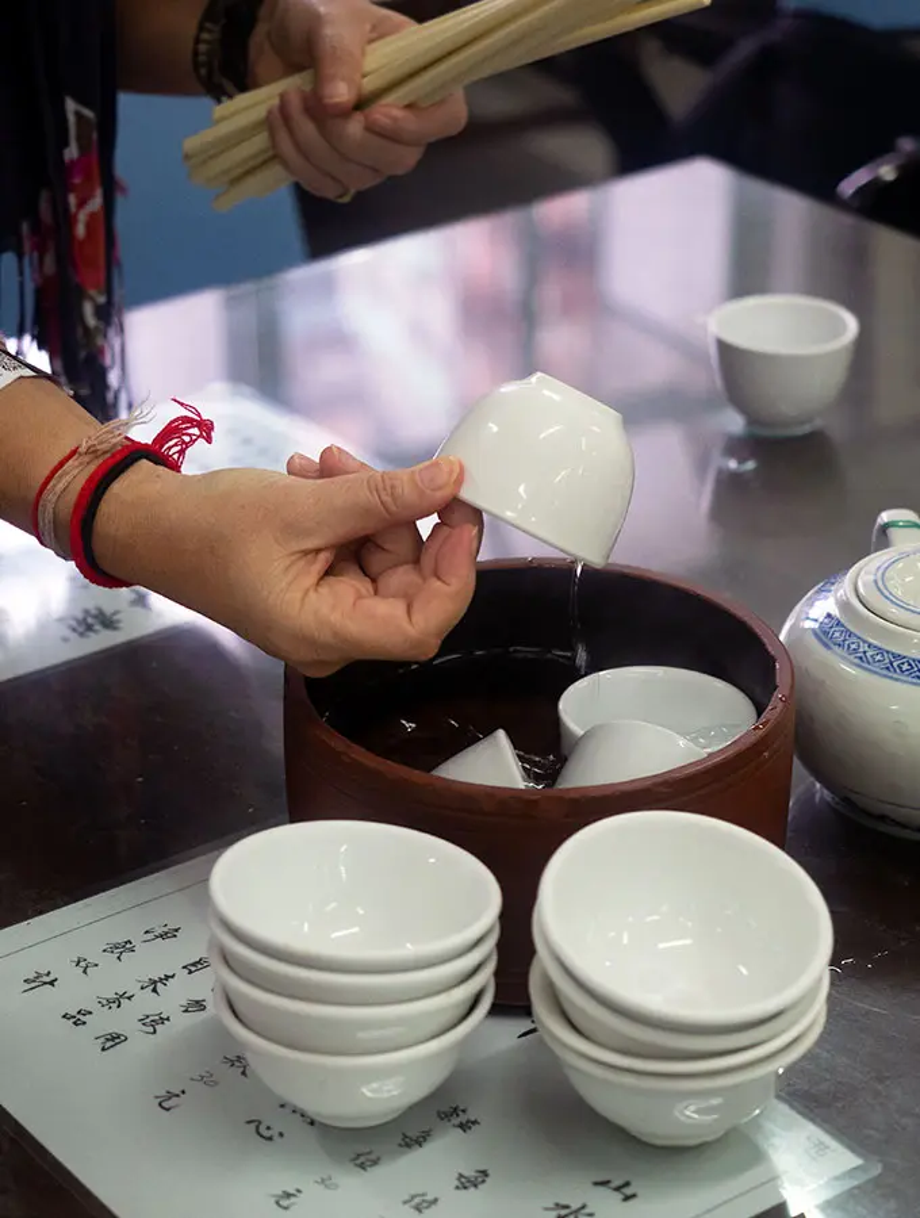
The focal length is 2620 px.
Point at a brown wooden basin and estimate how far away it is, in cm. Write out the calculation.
Location: (520, 700)
Edge pixels: (288, 769), (792, 675)
Apparent span = sqrt((792 - 288)^2 + (769 - 675)^2) = 513 px
Real span ≈ 20.2 cm
Distance from the camera = focal length * real span / apparent span = 2620 * 20.2 / 513 = 103.2 cm
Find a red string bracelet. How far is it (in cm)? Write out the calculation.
Location: (114, 470)
Edge pixels: (71, 554), (194, 406)
Apparent span = sqrt((194 - 71)^2 + (554 - 406)^2) = 192 px
Real span ≈ 7.6 cm
Distance from the camera = focal length * real span / apparent span = 2620 * 7.6 / 192 = 103.7 cm
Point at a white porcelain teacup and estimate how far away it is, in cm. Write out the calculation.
Location: (658, 704)
Edge pixels: (559, 700), (755, 709)
Apparent span = sqrt((755 - 559)^2 + (709 - 700)^2) = 196 px
Real span ≈ 7.7 cm
Distance from the camera = focal length * real span / apparent span = 2620 * 7.7 / 196 = 102.9 cm
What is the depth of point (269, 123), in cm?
136.2
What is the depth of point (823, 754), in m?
1.044
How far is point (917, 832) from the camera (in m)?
1.045
